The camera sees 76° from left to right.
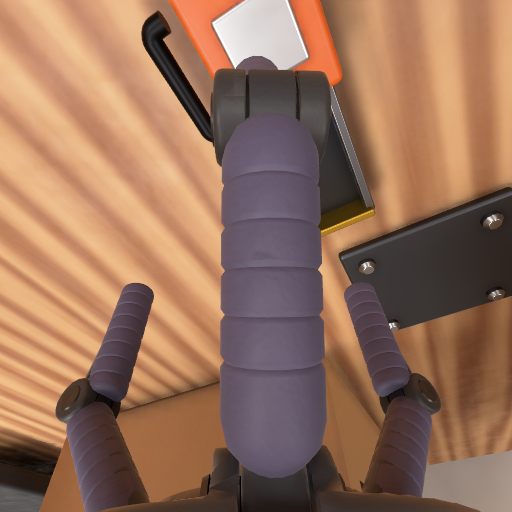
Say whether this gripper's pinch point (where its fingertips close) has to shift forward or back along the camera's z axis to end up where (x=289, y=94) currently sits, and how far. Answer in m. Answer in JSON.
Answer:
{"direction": "back", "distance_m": 0.088}

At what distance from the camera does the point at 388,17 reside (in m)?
0.229

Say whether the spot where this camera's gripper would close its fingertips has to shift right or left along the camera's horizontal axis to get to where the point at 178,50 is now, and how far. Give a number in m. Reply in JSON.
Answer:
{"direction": "left", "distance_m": 0.055}

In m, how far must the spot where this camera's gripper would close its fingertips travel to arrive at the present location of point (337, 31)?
0.194

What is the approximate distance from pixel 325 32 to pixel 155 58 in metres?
0.100

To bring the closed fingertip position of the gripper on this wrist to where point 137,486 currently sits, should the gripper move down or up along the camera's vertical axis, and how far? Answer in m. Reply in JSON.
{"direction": "down", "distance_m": 0.064}

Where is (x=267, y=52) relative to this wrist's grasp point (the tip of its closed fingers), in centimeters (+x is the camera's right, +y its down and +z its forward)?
(0.9, -11.4, 6.2)

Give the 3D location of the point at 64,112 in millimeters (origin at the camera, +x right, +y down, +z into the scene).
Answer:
(-154, -116, 263)

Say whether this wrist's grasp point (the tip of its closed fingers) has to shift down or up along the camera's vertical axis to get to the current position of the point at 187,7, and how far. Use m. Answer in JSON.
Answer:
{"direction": "up", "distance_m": 0.131}

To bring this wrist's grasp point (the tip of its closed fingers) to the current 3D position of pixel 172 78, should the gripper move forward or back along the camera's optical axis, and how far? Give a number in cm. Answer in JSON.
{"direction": "forward", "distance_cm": 6.6}

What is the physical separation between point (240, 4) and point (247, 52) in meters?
0.023

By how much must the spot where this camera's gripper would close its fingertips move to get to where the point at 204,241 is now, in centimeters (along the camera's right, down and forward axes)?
(-5.5, -1.0, 22.7)

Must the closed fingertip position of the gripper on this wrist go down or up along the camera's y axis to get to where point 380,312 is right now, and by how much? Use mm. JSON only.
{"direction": "down", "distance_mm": 29}

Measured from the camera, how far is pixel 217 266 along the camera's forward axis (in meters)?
0.384

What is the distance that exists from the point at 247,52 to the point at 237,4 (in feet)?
0.075

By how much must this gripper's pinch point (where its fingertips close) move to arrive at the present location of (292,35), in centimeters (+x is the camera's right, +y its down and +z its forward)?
(2.3, -12.1, 5.6)

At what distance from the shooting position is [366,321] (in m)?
0.132

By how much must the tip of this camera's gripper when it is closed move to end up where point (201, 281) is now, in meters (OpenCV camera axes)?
(-0.065, 0.037, 0.269)

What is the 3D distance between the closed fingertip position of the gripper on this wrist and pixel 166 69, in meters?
0.132

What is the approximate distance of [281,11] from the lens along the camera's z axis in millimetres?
180
